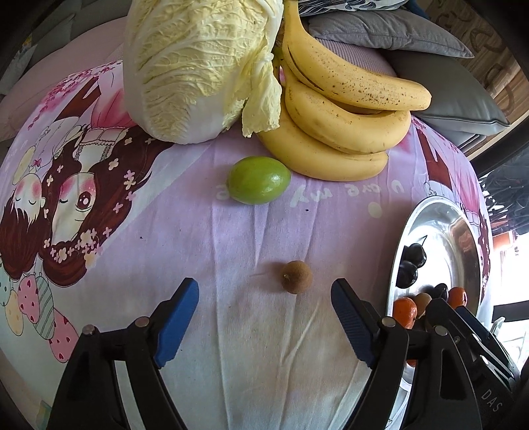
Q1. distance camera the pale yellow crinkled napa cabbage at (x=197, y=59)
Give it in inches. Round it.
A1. The pale yellow crinkled napa cabbage at (x=197, y=59) sits about 3 inches away.

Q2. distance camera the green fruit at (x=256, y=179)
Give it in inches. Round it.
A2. The green fruit at (x=256, y=179) sits about 6 inches away.

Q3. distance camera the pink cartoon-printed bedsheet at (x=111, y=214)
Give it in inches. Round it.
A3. The pink cartoon-printed bedsheet at (x=111, y=214) sits about 6 inches away.

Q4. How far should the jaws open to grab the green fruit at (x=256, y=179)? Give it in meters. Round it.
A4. About 0.05 meters across.

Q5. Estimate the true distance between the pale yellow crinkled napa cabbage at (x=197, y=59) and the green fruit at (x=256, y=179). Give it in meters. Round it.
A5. Just about 0.09 meters.

